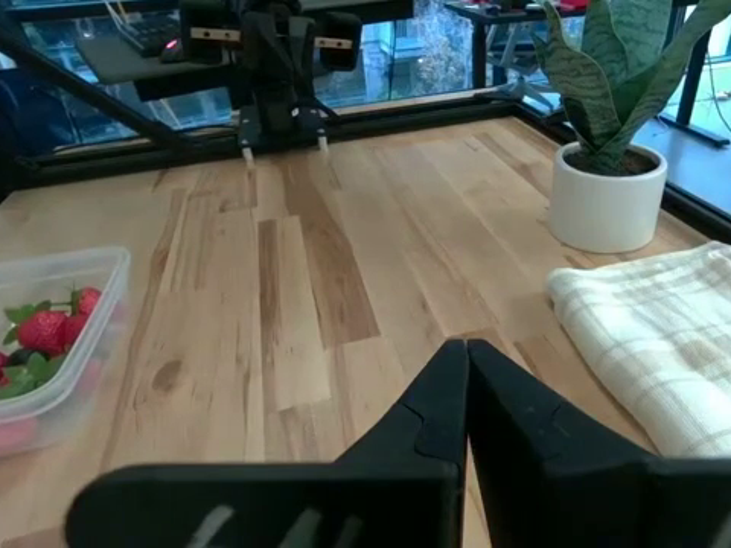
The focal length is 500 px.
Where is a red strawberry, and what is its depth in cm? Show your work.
Pixel: (40, 332)
Endpoints: (39, 351), (43, 312)
Size in pixels = √((43 − 39)² + (351 − 312)²) = 39 px
Real size ≈ 2.8 cm
Depth = focal length × real size ÷ size in pixels = 500 × 2.8 ÷ 39 = 35.9 cm
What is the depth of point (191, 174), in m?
0.675
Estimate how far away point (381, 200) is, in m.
0.570
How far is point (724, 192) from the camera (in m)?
2.451
